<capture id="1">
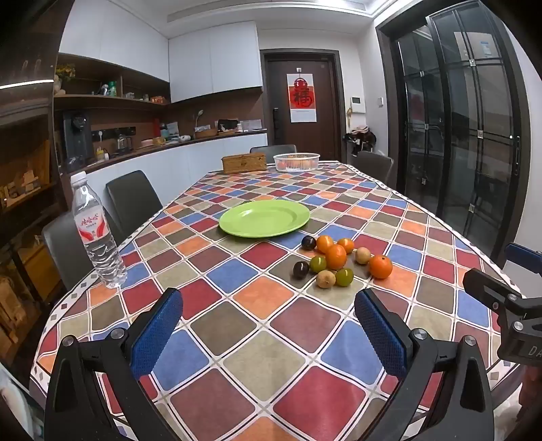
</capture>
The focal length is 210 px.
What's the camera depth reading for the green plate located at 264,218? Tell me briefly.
20.8 inches or so.
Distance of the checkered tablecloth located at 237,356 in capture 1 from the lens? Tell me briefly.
7.9 inches, roughly.
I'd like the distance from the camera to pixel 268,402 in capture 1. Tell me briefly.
Depth: 5.9 inches.
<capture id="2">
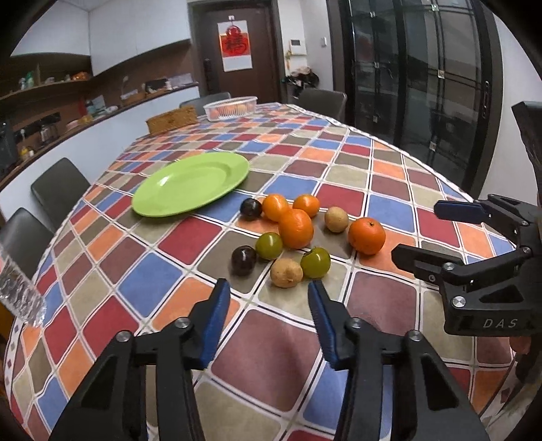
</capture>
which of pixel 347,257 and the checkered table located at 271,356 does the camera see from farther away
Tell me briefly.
Pixel 347,257 is farther.
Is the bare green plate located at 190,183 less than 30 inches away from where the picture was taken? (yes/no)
Yes.
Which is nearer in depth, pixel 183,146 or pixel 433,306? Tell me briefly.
I'd say pixel 433,306.
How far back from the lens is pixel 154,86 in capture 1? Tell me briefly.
I'd estimate 62.6 inches.
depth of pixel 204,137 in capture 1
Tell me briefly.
The camera is 83.1 inches from pixel 204,137 in capture 1.
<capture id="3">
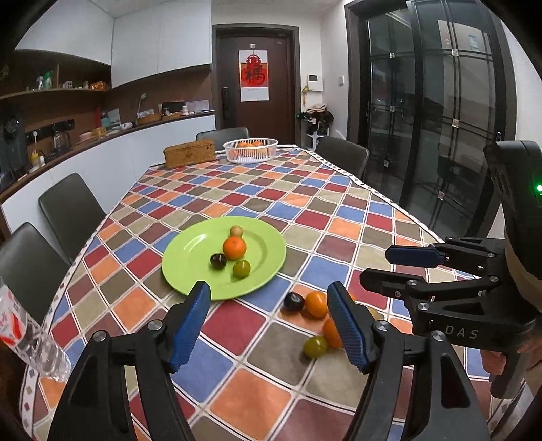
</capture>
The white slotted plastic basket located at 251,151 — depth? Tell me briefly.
The depth is 33.7 inches.
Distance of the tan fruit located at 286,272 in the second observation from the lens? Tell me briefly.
6.8 inches.
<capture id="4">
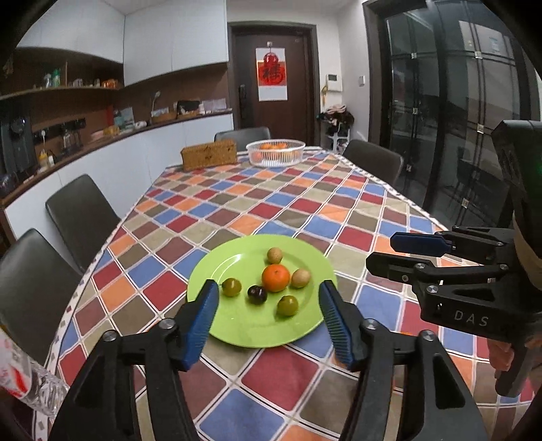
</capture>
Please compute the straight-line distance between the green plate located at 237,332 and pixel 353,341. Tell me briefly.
I'd say 7.5 inches.
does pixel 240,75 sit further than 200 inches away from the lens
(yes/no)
No.
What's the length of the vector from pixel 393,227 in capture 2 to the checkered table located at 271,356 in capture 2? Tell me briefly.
Roughly 8.1 inches.
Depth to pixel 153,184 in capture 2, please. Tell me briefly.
I'd estimate 14.0 inches.
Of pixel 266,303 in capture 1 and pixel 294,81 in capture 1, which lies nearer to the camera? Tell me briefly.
Pixel 266,303 in capture 1.
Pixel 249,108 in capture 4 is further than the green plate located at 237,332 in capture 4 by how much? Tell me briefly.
Pixel 249,108 in capture 4 sits 71.5 inches further back.
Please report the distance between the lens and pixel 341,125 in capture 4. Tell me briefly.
Roughly 73.2 inches from the viewpoint.
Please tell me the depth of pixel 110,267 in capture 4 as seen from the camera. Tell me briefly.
Estimated at 13.9 inches.
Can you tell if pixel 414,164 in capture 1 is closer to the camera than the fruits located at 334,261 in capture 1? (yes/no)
No.
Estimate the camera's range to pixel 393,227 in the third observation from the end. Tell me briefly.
9.0 inches or so.
